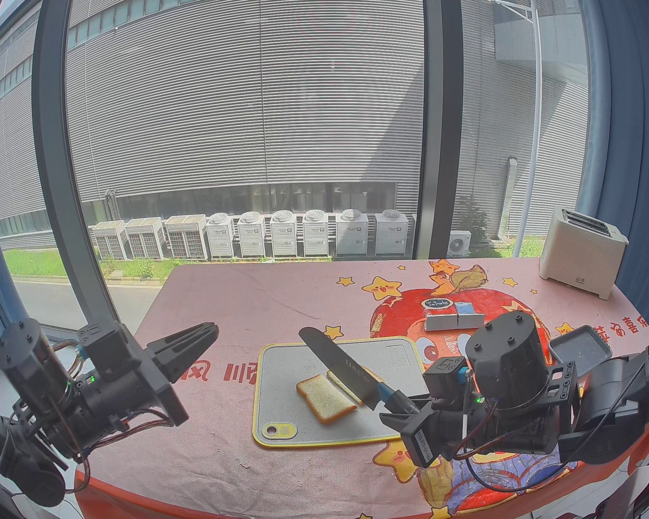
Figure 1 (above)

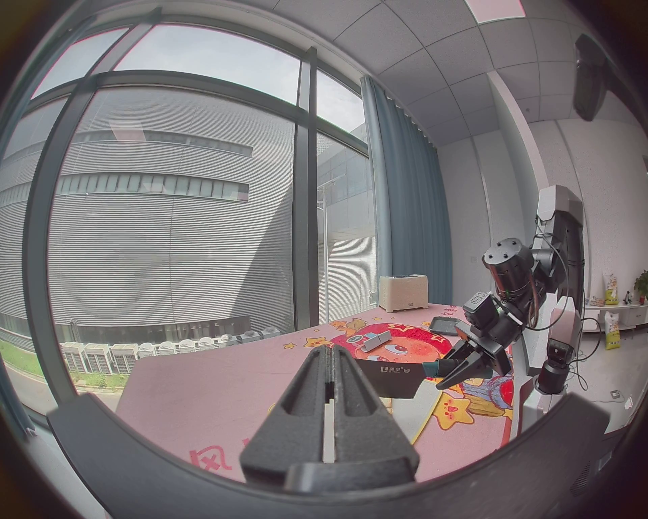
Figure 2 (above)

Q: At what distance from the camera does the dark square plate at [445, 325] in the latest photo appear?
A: about 52.3 centimetres
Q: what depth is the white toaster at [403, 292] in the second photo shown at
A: about 75.5 centimetres
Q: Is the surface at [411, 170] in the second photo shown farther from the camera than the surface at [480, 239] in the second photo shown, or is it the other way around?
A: the surface at [480, 239] in the second photo shown
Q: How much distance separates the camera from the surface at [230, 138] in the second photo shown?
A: about 79.6 centimetres
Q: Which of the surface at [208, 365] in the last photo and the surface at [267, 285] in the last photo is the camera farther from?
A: the surface at [267, 285] in the last photo
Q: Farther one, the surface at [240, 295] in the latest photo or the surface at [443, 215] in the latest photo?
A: the surface at [443, 215] in the latest photo
